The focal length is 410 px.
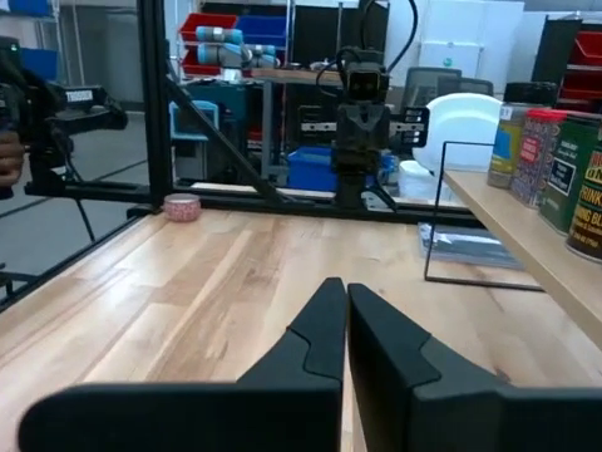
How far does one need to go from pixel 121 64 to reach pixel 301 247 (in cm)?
428.4

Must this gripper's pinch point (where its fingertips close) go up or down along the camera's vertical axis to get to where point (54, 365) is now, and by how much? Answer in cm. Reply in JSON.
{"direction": "down", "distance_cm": 10.2}

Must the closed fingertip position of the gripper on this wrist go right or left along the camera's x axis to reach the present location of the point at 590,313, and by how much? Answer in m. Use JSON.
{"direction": "right", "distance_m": 0.124}

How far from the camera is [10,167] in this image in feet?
1.875

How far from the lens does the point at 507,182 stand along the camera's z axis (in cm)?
40.8

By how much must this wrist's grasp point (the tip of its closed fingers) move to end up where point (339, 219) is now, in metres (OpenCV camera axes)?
(0.059, -0.032, 0.650)

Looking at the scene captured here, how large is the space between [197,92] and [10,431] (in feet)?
8.339

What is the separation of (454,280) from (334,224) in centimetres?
25.3

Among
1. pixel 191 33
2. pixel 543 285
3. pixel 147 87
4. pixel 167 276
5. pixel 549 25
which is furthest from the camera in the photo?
pixel 549 25

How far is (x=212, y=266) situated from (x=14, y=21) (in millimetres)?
4190

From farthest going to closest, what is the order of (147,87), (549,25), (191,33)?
1. (549,25)
2. (191,33)
3. (147,87)

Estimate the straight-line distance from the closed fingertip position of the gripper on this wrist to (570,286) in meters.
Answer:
0.166

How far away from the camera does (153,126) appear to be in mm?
740

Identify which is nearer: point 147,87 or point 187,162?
point 147,87

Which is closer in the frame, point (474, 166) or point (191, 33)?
point (474, 166)

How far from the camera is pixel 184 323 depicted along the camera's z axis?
0.422 meters

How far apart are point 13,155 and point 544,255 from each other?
2.137 ft

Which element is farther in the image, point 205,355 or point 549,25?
point 549,25

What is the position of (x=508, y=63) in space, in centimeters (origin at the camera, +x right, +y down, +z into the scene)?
(189.1, -147.8, 365.9)

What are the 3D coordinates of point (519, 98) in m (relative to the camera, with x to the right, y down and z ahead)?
(0.210, -0.122, 0.384)

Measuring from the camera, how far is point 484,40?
3.638m

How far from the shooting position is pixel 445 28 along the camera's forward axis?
3659mm

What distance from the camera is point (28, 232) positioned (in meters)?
2.553

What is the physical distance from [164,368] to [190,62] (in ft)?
9.178

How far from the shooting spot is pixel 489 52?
365.7 cm

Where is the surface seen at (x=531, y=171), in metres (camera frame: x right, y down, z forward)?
(0.203, -0.048, 0.354)

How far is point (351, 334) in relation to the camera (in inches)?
3.51
